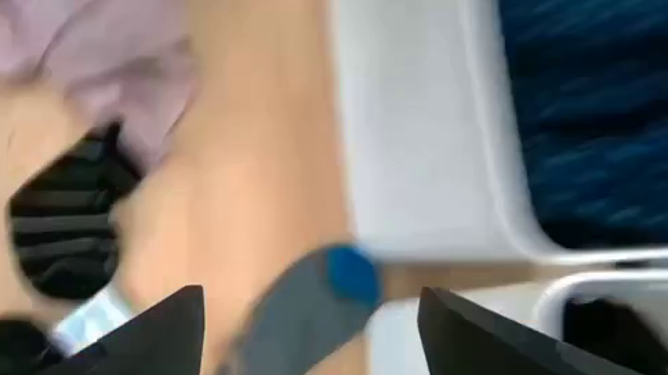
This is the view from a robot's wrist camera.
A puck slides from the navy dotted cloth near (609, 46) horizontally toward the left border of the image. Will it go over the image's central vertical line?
Yes.
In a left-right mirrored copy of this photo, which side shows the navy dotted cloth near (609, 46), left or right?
Left.
